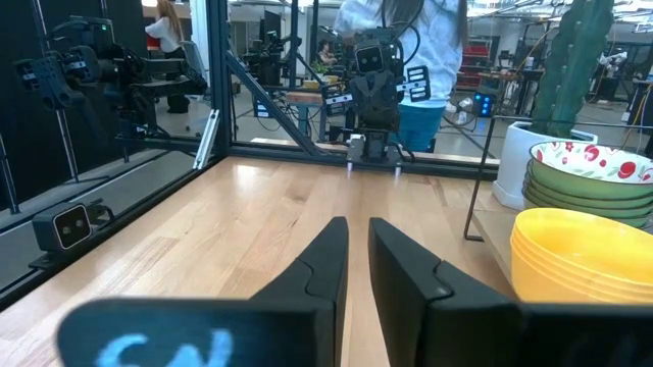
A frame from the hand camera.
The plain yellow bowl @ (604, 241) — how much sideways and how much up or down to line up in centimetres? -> 24.6 right; 9.9 down
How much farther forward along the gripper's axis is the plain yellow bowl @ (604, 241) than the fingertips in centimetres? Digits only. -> 16.6
